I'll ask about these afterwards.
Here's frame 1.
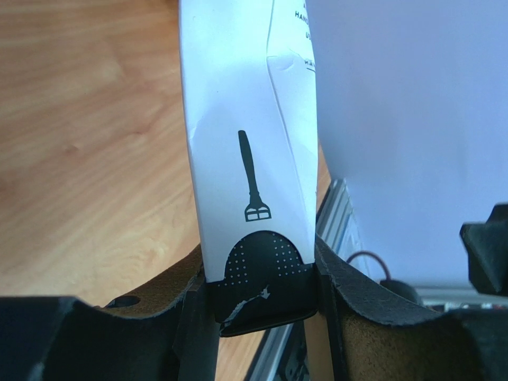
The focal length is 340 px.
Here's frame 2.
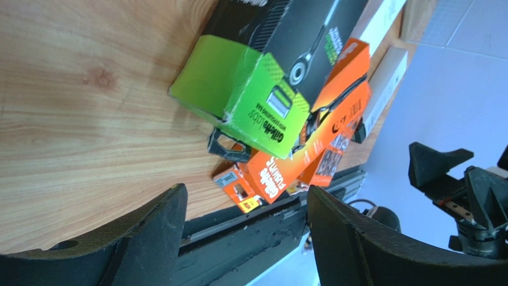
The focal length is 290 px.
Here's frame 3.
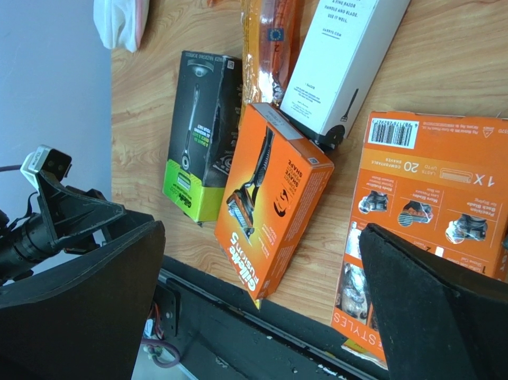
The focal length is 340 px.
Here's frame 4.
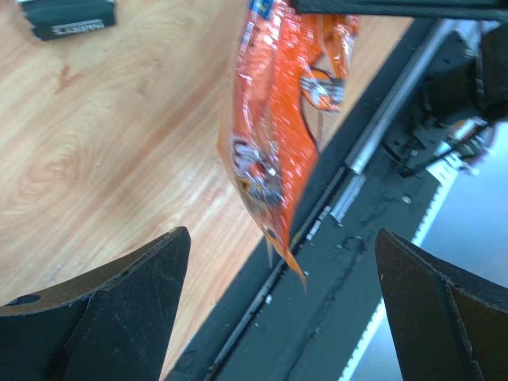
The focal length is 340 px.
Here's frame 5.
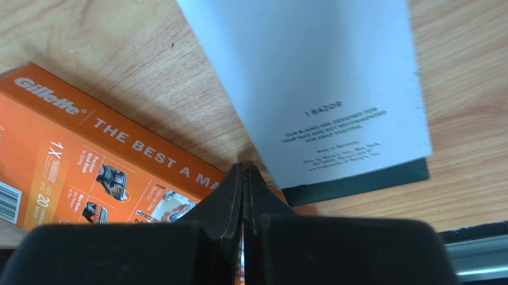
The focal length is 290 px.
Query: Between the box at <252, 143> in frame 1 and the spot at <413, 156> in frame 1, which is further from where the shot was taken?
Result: spot at <413, 156> in frame 1
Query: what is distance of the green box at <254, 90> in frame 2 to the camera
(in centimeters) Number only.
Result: 17.1
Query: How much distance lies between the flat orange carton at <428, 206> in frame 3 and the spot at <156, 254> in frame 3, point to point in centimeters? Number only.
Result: 16.8
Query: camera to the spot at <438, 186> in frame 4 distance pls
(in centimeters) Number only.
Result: 40.0
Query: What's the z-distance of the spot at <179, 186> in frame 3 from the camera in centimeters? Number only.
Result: 42.2
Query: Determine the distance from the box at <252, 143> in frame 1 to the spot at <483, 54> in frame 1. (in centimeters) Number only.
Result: 53.6
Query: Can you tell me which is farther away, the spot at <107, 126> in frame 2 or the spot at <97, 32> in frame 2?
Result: spot at <107, 126> in frame 2
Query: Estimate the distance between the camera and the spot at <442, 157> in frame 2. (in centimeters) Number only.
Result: 43.1
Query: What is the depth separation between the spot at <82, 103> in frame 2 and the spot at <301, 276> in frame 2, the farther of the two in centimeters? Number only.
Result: 55.9
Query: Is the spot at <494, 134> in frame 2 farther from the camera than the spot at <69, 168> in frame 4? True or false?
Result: True.
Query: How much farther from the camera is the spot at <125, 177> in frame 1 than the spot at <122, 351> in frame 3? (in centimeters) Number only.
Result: 13.1
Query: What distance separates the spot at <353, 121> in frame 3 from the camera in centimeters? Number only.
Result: 28.0
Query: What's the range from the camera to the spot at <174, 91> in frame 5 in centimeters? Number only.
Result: 13.3
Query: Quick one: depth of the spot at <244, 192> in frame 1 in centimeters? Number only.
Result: 10.3
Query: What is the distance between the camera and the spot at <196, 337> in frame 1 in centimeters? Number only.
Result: 8.1
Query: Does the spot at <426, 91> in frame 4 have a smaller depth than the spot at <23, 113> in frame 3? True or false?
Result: True.
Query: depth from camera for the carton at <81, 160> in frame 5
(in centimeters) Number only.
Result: 13.1
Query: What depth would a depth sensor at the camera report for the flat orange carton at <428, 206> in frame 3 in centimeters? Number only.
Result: 21.4
